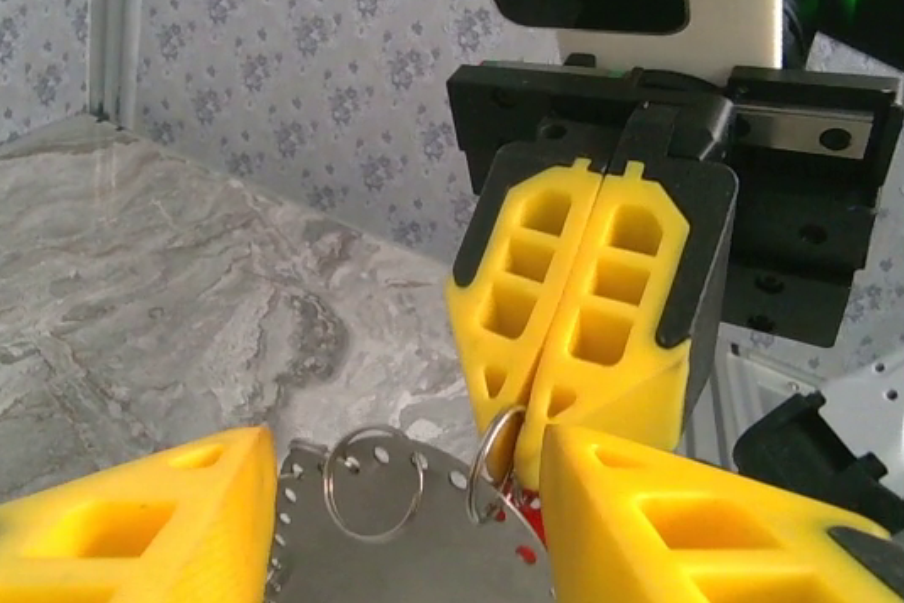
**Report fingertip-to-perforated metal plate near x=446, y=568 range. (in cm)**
4.8 centimetres.

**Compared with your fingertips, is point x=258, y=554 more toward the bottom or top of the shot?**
Bottom.

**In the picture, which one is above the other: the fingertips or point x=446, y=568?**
The fingertips.

